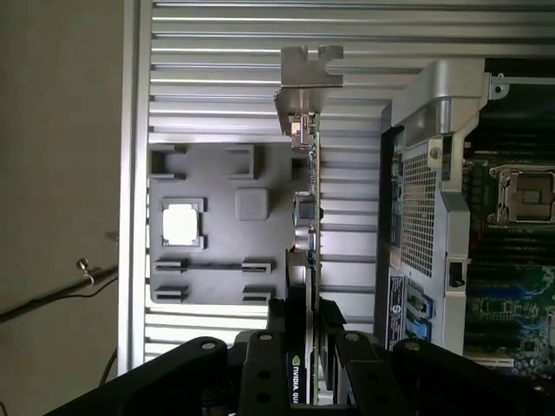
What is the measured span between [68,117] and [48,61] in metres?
0.236

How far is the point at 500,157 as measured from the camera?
1.320 ft

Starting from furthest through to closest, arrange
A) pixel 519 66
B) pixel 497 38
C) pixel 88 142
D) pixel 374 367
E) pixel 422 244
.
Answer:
pixel 88 142 > pixel 497 38 > pixel 422 244 > pixel 519 66 > pixel 374 367

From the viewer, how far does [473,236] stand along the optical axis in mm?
405

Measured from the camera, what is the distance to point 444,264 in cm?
26.7

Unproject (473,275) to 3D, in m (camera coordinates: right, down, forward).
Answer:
(0.236, 0.076, 0.408)

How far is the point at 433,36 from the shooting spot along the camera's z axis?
41.8cm

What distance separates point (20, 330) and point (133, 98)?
54.78 inches

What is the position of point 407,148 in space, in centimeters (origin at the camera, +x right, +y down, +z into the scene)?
(13.8, -6.7, 36.1)

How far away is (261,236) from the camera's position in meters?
0.435

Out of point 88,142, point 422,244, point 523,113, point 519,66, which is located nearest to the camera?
point 519,66

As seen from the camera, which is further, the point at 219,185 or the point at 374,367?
the point at 219,185

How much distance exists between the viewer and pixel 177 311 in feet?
1.470

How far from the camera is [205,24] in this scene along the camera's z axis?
0.436 metres

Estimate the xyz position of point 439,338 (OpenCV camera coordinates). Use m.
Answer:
(0.129, 0.101, 0.270)

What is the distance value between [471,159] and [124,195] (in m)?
0.433

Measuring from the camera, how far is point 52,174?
1329mm

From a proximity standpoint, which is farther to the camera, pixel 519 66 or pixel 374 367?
pixel 519 66

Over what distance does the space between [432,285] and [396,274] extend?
0.422 feet

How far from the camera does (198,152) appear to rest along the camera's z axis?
436 millimetres

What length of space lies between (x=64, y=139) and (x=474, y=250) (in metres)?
1.444

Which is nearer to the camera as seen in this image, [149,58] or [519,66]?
[519,66]

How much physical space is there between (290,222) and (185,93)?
215mm
